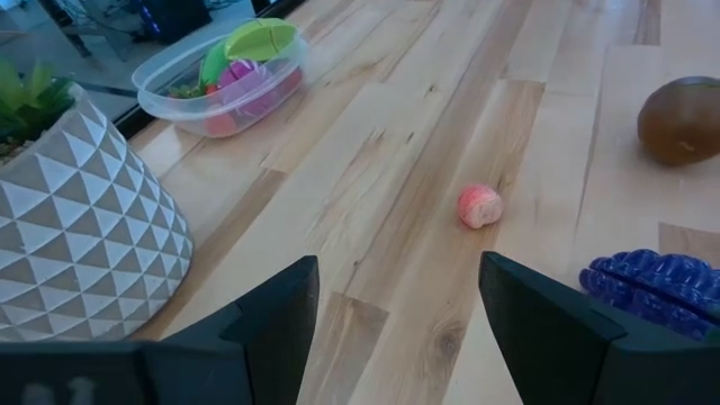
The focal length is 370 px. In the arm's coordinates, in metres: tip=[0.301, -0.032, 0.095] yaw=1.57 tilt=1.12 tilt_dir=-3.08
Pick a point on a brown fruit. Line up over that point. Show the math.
Brown fruit: pixel (678, 118)
Going straight down, the gripper lands at: (410, 389)
Gap right in the image ~ 0.179 m
Gap up in the image ~ 0.132 m
Image right, in the arm's axes = (cos(yaw), sin(yaw)) = (cos(1.57), sin(1.57)) = (0.001, 1.000)
Image up, in the arm's axes = (-sin(yaw), cos(yaw)) = (-1.000, 0.001)
Move = gap right * image right + gap up * image up = 0.179 * (0.001, 1.000) + 0.132 * (-1.000, 0.001) = (-0.132, 0.179) m
New position = tip + move = (0.301, -0.032) + (-0.132, 0.179) = (0.169, 0.147) m
Length of the move = sqrt((-0.132)**2 + 0.179**2) = 0.222 m
Lined up already (within 0.02 m)? 0.222 >= 0.02, so no
